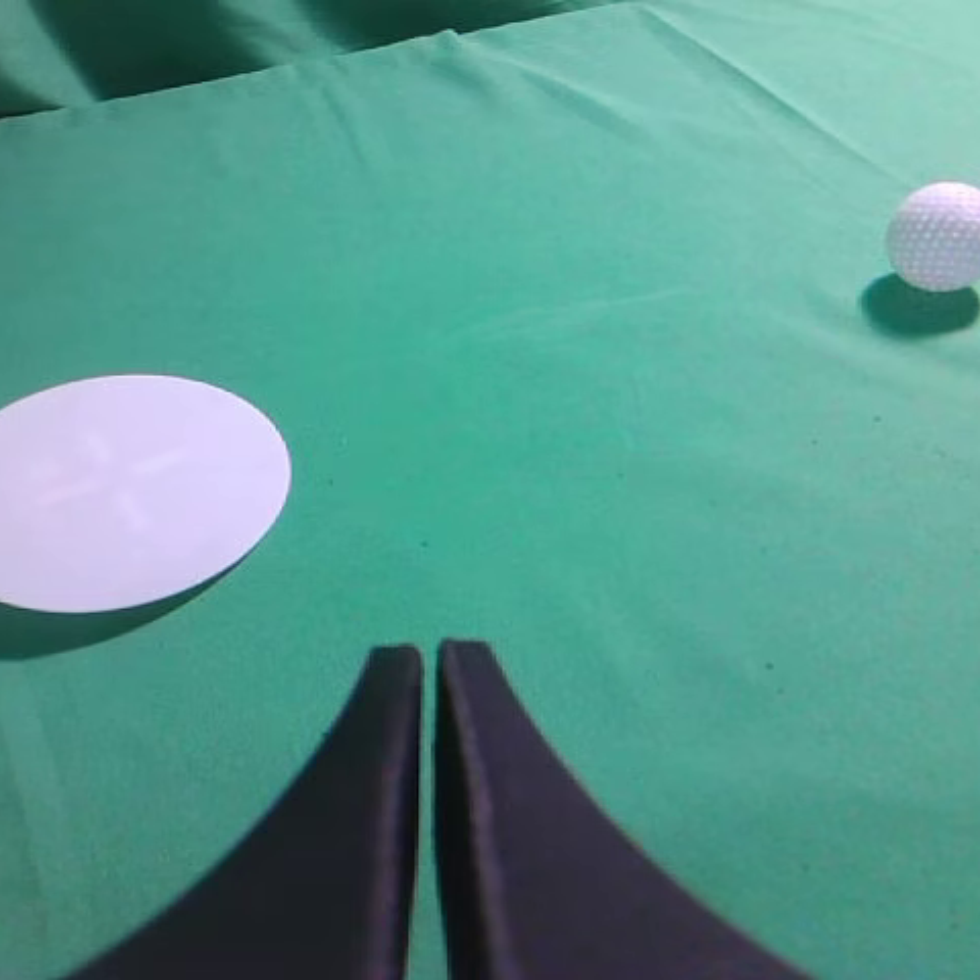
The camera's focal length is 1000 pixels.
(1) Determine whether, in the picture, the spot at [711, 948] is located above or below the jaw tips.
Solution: The spot at [711, 948] appears below the jaw tips in the picture.
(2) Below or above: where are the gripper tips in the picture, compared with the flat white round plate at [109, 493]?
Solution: The gripper tips appear below the flat white round plate at [109, 493] in the picture.
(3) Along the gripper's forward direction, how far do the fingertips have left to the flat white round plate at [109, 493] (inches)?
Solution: It's 8.3 in.
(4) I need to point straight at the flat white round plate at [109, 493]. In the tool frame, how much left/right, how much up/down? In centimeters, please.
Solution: Move 10.7 cm to the left and 6.1 cm down.
